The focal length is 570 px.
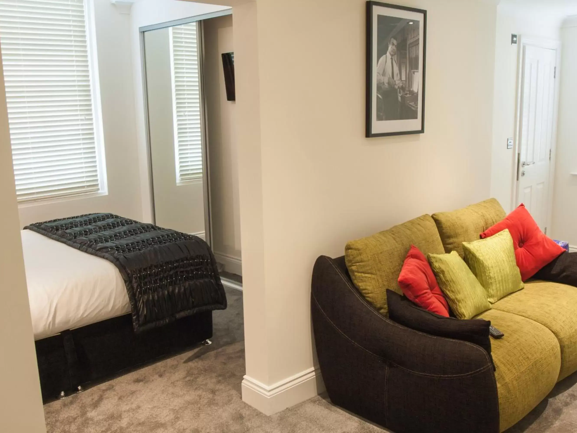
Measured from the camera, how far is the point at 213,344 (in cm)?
375

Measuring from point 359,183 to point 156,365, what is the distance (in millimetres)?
1631

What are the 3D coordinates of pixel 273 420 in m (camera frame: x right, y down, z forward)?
(-0.07, 1.01, 2.83)

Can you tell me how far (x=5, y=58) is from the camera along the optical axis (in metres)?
4.58

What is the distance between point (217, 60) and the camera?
4850 mm

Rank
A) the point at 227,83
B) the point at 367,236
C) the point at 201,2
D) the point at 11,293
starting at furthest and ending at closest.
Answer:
the point at 227,83, the point at 367,236, the point at 201,2, the point at 11,293

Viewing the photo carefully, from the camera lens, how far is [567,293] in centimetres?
330

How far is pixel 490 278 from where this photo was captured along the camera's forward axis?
3214mm

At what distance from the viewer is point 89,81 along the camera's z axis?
5.05 metres

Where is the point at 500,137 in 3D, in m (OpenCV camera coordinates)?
(1.76, -0.66, 4.77)

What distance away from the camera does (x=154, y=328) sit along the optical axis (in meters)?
3.42

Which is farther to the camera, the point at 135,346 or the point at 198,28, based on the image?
the point at 198,28

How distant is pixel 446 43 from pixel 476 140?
0.78 metres

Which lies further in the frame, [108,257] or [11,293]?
[108,257]

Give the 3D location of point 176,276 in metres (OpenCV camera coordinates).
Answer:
(-0.68, 0.36, 3.48)

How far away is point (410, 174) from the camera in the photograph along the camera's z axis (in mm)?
3565

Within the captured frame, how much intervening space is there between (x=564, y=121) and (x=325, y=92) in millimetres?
3436

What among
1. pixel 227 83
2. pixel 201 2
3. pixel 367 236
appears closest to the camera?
pixel 201 2

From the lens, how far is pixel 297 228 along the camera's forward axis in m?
2.92

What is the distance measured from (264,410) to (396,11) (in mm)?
2281

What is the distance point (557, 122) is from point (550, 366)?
3395 millimetres

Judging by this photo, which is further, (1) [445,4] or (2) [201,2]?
(1) [445,4]

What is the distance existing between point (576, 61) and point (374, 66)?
304 centimetres
